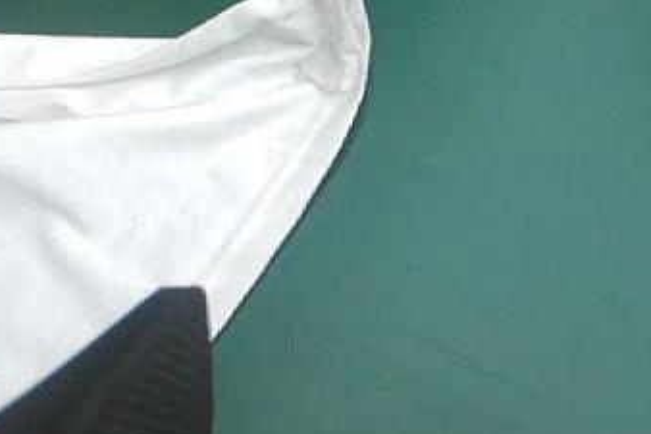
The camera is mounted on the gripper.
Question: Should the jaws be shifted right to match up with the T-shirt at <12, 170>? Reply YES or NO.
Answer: NO

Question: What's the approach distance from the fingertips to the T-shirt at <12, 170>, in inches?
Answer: around 10.3 inches

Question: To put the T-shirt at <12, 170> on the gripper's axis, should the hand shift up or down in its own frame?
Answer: down

